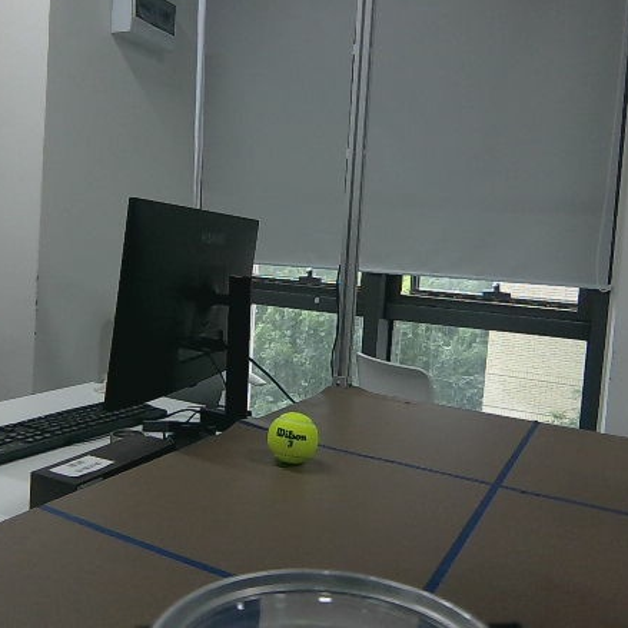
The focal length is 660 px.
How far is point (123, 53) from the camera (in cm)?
254.1
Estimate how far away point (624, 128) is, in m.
2.225
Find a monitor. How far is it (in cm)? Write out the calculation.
Position in the image: (185, 255)
Endpoints: (176, 392), (191, 209)
Size in pixels = sqrt((191 - 176)^2 + (392 - 209)^2) = 184 px
Real size: about 31.2 cm
Depth = focal length * real size / size in pixels = 660 * 31.2 / 184 = 111.9 cm
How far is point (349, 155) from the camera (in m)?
1.392
